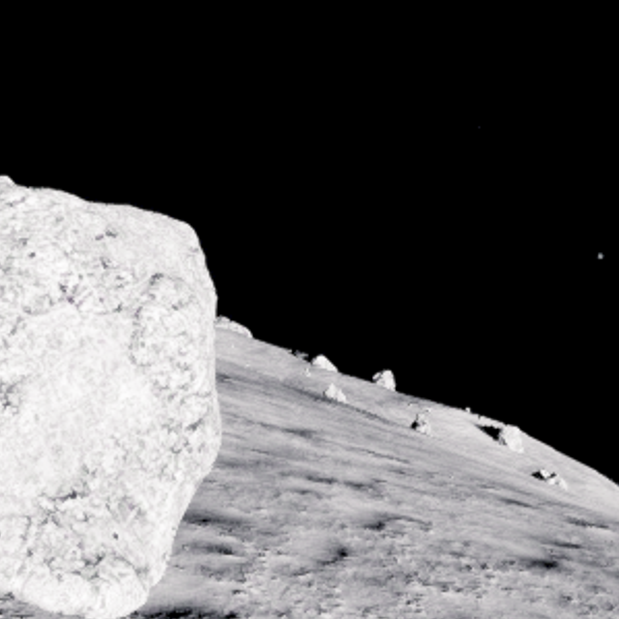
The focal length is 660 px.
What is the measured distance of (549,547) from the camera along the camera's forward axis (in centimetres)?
927

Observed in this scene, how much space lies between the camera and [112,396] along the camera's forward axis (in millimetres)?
1208

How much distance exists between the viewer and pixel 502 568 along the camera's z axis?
24.7 feet

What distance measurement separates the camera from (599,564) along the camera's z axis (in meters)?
9.08

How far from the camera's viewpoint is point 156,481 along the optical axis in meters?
1.26

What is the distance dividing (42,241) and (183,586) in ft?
14.2

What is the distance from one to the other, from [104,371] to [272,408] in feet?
44.9

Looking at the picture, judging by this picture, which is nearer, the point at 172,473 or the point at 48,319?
the point at 48,319

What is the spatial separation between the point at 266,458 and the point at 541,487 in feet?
34.1

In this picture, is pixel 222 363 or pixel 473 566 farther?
pixel 222 363

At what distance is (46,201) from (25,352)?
318mm

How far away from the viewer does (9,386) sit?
1090 mm

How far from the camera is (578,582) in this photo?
7.73 meters

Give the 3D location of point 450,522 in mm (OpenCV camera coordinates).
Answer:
(1945, 2926, 9064)

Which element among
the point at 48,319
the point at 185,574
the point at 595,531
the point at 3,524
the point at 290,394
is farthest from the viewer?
the point at 290,394

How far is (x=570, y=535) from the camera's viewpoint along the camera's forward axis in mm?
10587

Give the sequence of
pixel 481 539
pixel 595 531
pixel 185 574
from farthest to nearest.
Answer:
pixel 595 531, pixel 481 539, pixel 185 574

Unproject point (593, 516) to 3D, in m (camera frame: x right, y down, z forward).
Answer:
(5.87, 4.28, 13.52)

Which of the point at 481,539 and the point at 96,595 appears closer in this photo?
the point at 96,595

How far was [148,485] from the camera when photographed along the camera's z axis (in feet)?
4.08

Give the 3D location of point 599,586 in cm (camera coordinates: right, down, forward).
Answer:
(344, 329, 778)

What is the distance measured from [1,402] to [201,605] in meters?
4.14

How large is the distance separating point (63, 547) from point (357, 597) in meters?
5.07
